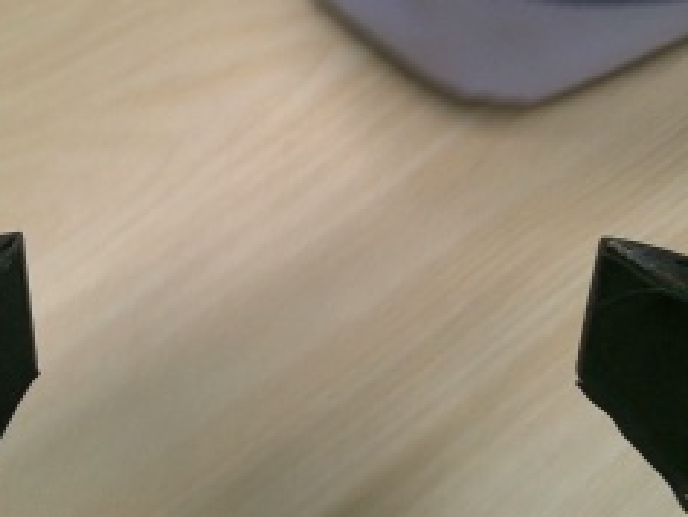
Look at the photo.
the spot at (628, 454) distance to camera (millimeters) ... 149
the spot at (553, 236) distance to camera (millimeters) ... 171
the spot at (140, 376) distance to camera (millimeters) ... 143
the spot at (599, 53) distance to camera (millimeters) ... 172
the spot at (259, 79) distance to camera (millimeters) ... 184
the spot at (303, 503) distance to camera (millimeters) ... 137
